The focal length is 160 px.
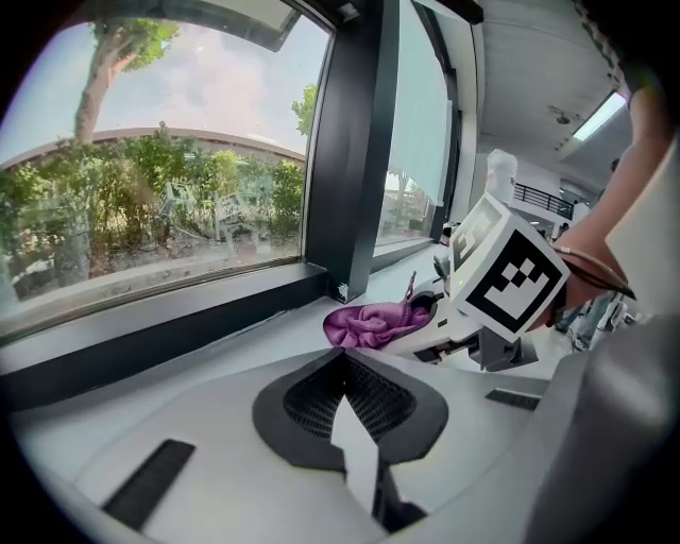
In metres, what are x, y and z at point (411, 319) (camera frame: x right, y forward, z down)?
(0.078, 0.168, 0.055)

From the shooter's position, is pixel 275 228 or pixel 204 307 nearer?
pixel 204 307

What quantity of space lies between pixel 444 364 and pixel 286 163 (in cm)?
42.6

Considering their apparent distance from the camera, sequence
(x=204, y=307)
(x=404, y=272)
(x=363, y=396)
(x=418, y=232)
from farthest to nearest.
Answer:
(x=418, y=232)
(x=404, y=272)
(x=204, y=307)
(x=363, y=396)

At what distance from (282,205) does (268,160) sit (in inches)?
3.36

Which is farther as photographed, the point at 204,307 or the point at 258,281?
the point at 258,281

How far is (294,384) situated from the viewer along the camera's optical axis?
62mm

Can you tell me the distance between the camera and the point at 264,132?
206 millimetres

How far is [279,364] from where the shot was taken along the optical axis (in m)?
0.079

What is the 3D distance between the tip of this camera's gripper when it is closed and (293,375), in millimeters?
52

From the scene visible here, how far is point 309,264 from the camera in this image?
1.091 feet

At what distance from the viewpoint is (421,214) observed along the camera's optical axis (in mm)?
1052

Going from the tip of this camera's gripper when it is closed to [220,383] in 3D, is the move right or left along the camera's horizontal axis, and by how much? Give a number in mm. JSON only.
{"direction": "left", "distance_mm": 66}

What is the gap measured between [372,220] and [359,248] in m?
0.059

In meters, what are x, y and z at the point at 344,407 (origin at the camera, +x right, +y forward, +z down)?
(0.003, 0.134, 0.141)

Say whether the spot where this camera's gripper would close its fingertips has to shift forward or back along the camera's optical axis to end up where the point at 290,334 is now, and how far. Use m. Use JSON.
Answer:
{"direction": "forward", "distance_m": 0.101}

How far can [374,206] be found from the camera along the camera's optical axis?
278mm

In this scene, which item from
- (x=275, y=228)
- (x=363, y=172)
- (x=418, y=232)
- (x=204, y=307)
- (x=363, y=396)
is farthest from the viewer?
(x=418, y=232)

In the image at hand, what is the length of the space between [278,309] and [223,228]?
0.521 feet

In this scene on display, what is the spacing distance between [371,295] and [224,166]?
14.26 inches

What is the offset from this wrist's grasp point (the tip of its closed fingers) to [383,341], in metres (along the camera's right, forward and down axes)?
(0.035, 0.049, 0.022)

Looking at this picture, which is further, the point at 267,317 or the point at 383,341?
the point at 267,317

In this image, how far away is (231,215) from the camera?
8.71 inches

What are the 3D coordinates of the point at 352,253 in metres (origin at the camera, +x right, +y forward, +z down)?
(0.017, 0.271, -0.029)

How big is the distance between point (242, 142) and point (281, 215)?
0.144m

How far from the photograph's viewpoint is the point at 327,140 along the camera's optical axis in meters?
0.249

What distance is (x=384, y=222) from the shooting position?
2.038ft
